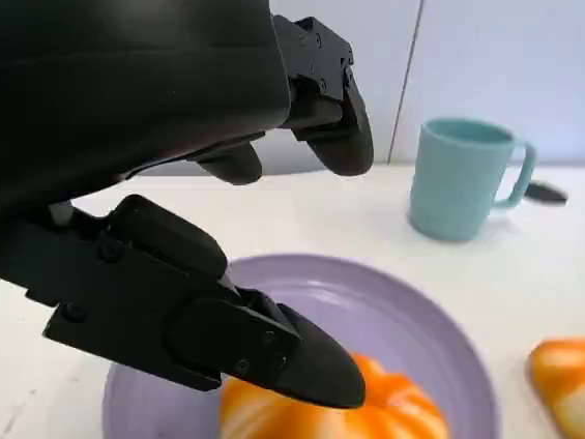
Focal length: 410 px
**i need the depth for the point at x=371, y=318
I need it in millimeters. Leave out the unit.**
253

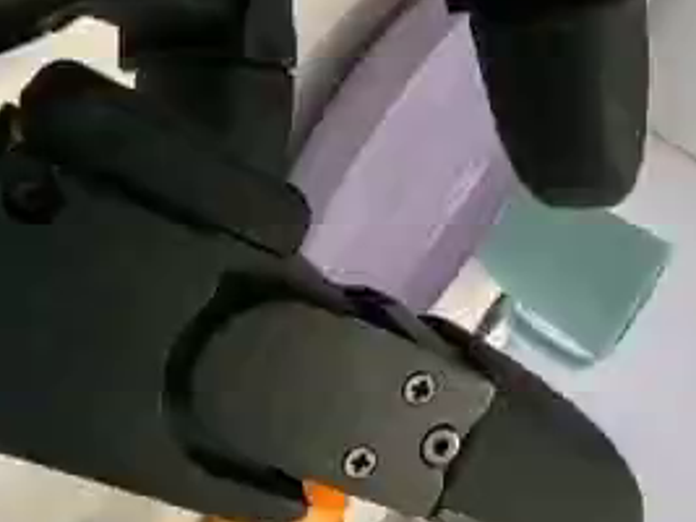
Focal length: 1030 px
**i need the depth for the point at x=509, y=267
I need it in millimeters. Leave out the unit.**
562

